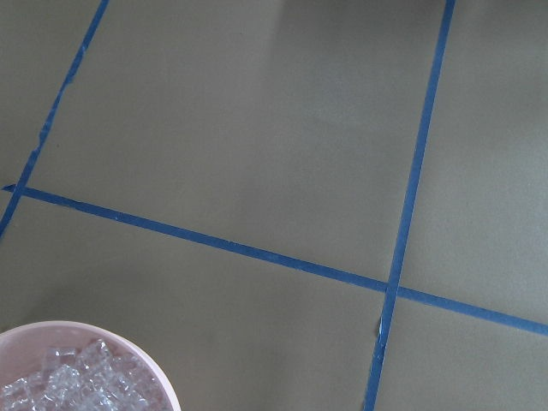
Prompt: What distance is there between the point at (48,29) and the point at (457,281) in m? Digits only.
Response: 0.538

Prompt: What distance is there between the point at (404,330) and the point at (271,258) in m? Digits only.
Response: 0.144

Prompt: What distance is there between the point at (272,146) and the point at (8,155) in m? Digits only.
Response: 0.289

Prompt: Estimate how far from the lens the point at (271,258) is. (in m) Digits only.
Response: 0.397

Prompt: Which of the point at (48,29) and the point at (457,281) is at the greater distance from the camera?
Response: point at (48,29)

